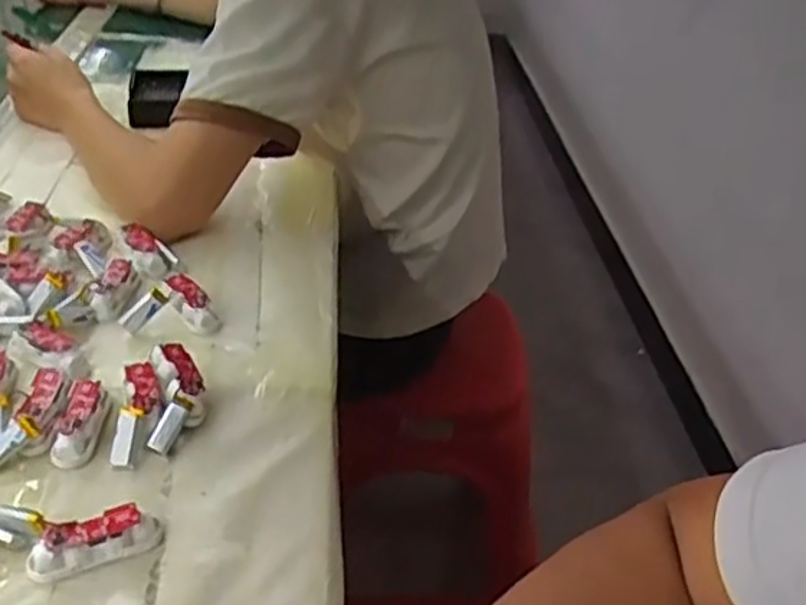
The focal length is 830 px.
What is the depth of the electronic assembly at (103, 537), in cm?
41.6
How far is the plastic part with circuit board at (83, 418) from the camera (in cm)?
48.2
